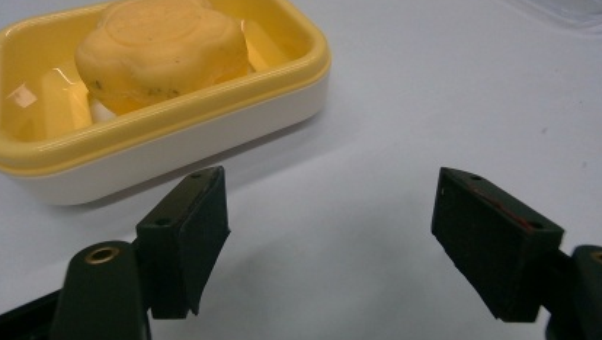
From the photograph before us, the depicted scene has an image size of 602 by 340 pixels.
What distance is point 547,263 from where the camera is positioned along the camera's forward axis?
0.069 metres

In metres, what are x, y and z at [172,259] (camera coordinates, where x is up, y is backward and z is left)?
(-0.019, -0.068, 0.028)

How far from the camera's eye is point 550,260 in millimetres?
69

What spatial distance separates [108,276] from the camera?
0.190 ft

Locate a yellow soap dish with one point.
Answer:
(210, 119)

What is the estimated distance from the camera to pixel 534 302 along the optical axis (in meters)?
0.071

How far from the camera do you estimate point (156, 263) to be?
68 millimetres

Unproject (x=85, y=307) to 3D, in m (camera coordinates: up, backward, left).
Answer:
(-0.022, -0.051, 0.035)

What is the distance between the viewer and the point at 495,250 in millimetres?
76

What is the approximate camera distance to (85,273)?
2.30 inches

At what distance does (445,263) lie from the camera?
0.573ft
